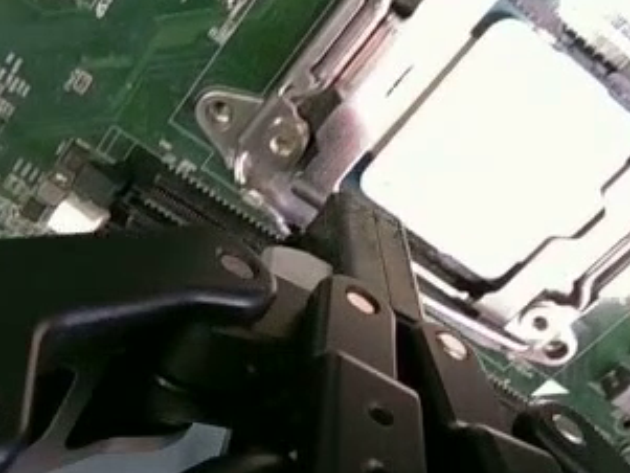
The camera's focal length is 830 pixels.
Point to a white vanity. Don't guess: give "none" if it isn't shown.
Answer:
none
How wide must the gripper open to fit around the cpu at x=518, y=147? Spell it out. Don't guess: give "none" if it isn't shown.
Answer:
Four centimetres.
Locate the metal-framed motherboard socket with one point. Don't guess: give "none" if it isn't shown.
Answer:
x=545, y=13
